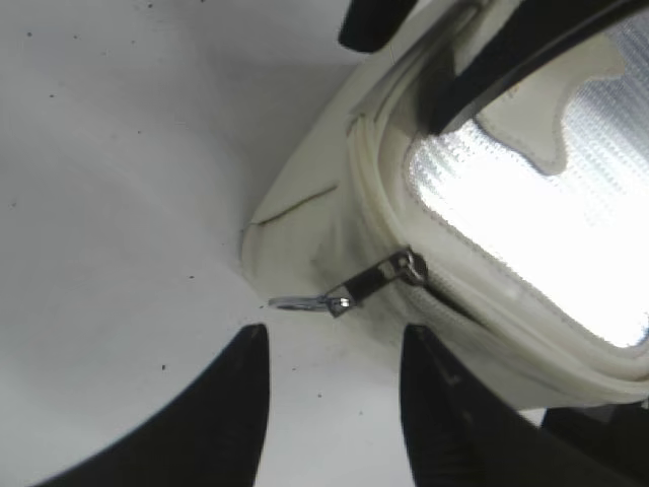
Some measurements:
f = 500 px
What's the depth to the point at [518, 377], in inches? About 6.6 in.
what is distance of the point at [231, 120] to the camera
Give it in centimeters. About 27.8 cm.
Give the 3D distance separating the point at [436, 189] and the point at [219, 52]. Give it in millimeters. About 181 mm.
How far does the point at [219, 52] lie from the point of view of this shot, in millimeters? About 282 mm.
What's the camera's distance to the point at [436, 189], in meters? About 0.154 m.
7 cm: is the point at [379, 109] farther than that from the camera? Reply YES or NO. YES.
